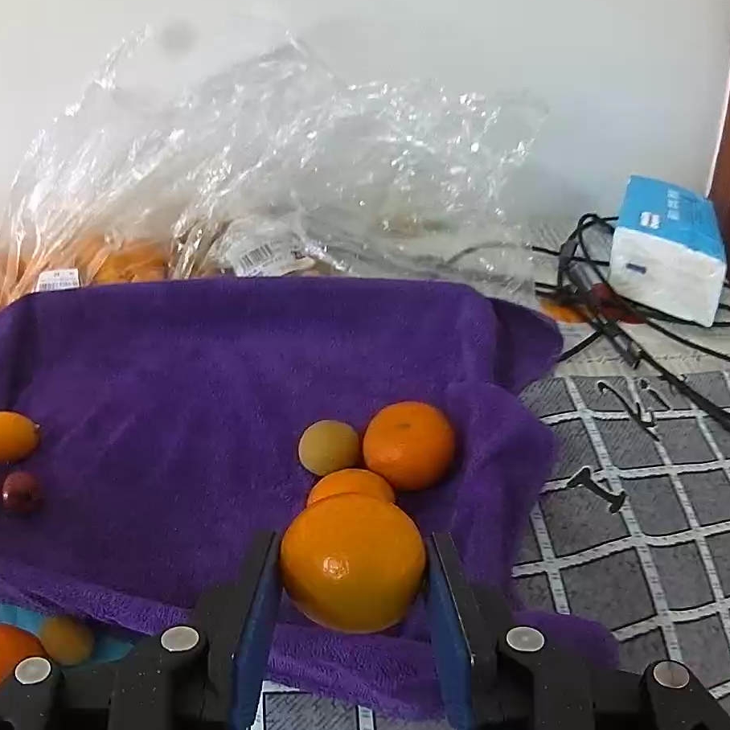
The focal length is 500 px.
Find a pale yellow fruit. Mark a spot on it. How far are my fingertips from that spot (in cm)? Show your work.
Where the fingertips would meet: pixel (356, 556), depth ~ 12.9 cm
Pale yellow fruit: pixel (329, 445), depth ~ 22.1 cm
Ahead = object depth - fingertip depth = 22.1 - 12.9 = 9.2 cm
Right of the fingertips ~ -1.1 cm
Down from the fingertips ~ -2.5 cm
Total distance = sqrt(ahead**2 + right**2 + down**2) = sqrt(9.2**2 + (-1.1)**2 + (-2.5)**2) = 9.6 cm
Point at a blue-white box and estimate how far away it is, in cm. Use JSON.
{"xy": [669, 251], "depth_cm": 27.6}
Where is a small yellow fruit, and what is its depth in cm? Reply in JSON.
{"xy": [66, 638], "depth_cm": 17.0}
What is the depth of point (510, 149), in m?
0.308
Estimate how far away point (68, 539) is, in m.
0.216
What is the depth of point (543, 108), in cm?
28.9
